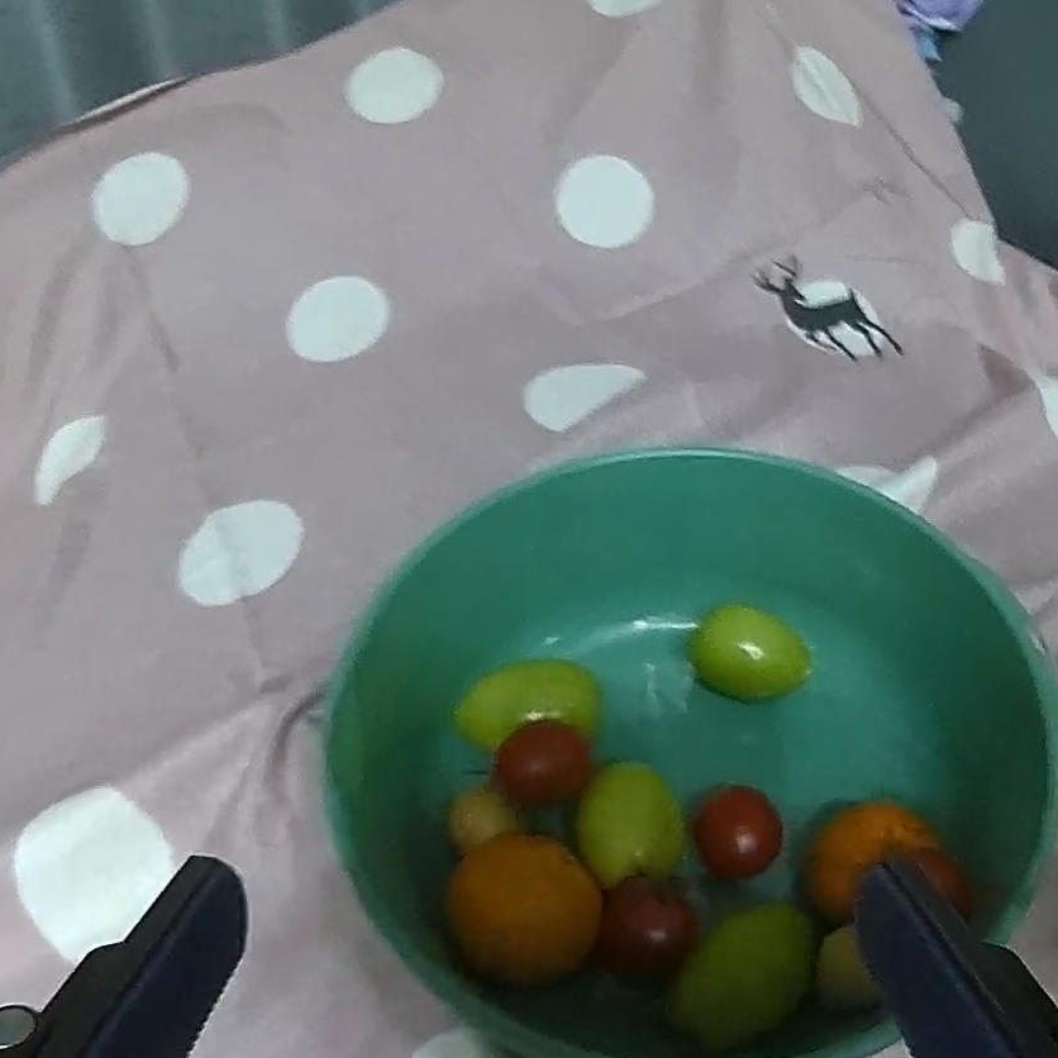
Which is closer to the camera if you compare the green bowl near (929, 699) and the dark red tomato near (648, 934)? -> Pretty sure it's the dark red tomato.
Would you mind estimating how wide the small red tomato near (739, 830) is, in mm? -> Best guess: 28 millimeters.
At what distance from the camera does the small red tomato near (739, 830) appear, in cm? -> Its depth is about 23.3 centimeters.
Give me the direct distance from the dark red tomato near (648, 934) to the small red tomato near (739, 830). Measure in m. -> About 0.047 meters, straight-line.
